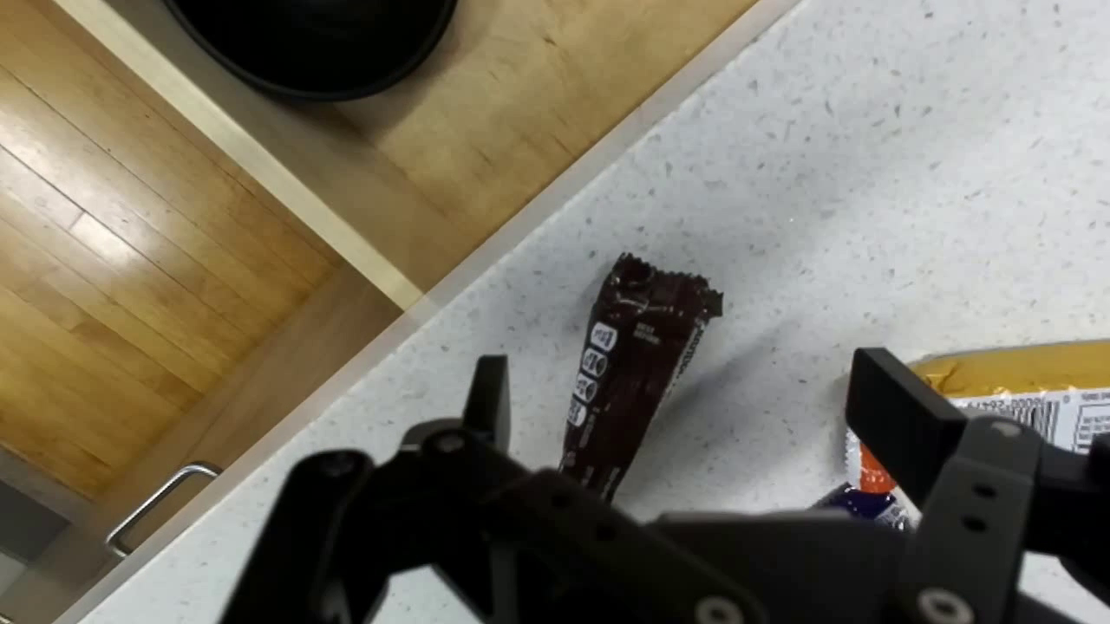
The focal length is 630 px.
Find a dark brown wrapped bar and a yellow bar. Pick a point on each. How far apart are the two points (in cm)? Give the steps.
Dark brown wrapped bar: at (636, 364), depth ≈ 18.5 cm
Yellow bar: at (1067, 373), depth ≈ 19.6 cm
Offset across the image ≈ 13.5 cm
Depth offset = 19.6 - 18.5 = 1.1 cm
Distance = √(offset across the image² + depth offset²) = √(13.5² + 1.1²) = 13.5 cm
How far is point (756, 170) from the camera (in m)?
0.184
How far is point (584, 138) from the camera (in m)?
0.330
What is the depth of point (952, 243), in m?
0.194
